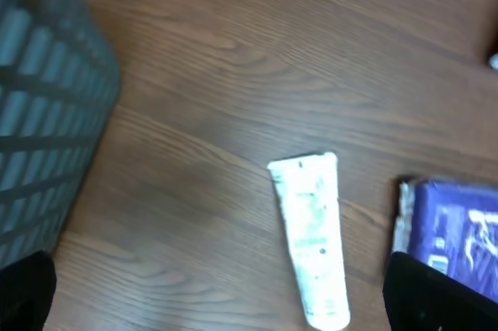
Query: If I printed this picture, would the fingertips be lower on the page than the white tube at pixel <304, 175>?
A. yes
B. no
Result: A
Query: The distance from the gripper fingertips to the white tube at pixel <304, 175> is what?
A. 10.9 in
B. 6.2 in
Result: A
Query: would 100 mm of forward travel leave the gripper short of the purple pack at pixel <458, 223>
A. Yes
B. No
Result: A
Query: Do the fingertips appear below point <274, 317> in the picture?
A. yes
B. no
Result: B
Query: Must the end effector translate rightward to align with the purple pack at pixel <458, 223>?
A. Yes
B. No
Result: A
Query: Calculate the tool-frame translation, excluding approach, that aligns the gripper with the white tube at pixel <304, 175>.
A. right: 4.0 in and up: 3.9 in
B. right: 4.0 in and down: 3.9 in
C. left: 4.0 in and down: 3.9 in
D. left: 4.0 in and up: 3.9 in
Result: B
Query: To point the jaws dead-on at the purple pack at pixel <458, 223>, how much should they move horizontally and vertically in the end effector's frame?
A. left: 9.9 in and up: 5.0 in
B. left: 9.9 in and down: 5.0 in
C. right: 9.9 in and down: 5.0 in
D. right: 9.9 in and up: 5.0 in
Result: C
